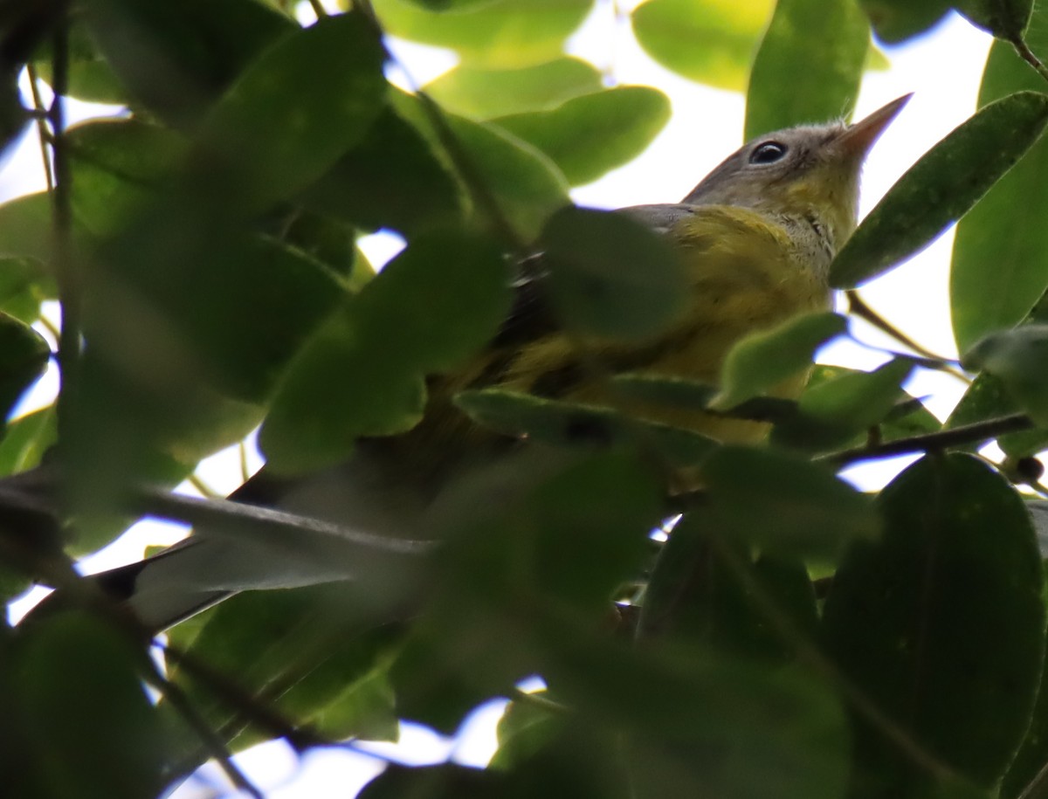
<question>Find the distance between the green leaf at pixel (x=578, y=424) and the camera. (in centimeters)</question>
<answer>26.9 cm</answer>
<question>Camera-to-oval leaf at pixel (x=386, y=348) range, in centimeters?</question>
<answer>24.7 cm</answer>
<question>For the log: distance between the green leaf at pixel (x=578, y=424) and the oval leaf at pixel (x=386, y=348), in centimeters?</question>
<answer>3.3 cm</answer>
